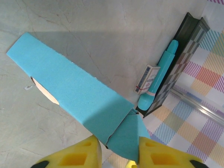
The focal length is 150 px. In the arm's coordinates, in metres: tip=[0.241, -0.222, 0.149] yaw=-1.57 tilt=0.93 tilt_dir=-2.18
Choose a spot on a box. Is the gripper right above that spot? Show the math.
Box: pixel (74, 97)
Spot straight below the gripper: (20, 54)
Gap right in the image ~ 0.000 m
Gap up in the image ~ 0.016 m, ignoring height (the point only appears below the landing spot because of the viewpoint)
Image right, in the arm's axes = (cos(yaw), sin(yaw)) = (cos(-1.57), sin(-1.57)) = (0.001, -1.000)
Image up, in the arm's axes = (-sin(yaw), cos(yaw)) = (1.000, 0.001)
Move = gap right * image right + gap up * image up = 0.000 * (0.001, -1.000) + 0.016 * (1.000, 0.001) = (0.016, 0.000) m
Target = tip + move = (0.241, -0.222) + (0.016, 0.000) = (0.257, -0.222) m
Distance to move = sqrt(0.016**2 + 0.000**2) = 0.016 m
Lined up (within 0.02 m)? 0.016 < 0.02, so yes
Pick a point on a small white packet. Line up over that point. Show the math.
Small white packet: pixel (146, 79)
Spot straight below the gripper: (20, 54)
Gap right in the image ~ 0.227 m
Gap up in the image ~ -0.209 m
Image right, in the arm's axes = (cos(yaw), sin(yaw)) = (cos(-1.57), sin(-1.57)) = (0.001, -1.000)
Image up, in the arm's axes = (-sin(yaw), cos(yaw)) = (1.000, 0.001)
Move = gap right * image right + gap up * image up = 0.227 * (0.001, -1.000) + (-0.209) * (1.000, 0.001) = (-0.209, -0.227) m
Target = tip + move = (0.241, -0.222) + (-0.209, -0.227) = (0.032, -0.449) m
Distance to move = sqrt((-0.209)**2 + (-0.227)**2) = 0.309 m
Lined up to begin with (within 0.02 m)? 0.309 >= 0.02, so no
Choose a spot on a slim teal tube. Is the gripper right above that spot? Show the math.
Slim teal tube: pixel (164, 70)
Spot straight below the gripper: (20, 54)
Gap right in the image ~ 0.300 m
Gap up in the image ~ -0.222 m
Image right, in the arm's axes = (cos(yaw), sin(yaw)) = (cos(-1.57), sin(-1.57)) = (0.001, -1.000)
Image up, in the arm's axes = (-sin(yaw), cos(yaw)) = (1.000, 0.001)
Move = gap right * image right + gap up * image up = 0.300 * (0.001, -1.000) + (-0.222) * (1.000, 0.001) = (-0.222, -0.300) m
Target = tip + move = (0.241, -0.222) + (-0.222, -0.300) = (0.019, -0.522) m
Distance to move = sqrt((-0.222)**2 + (-0.300)**2) = 0.373 m
Lined up (within 0.02 m)? 0.373 >= 0.02, so no
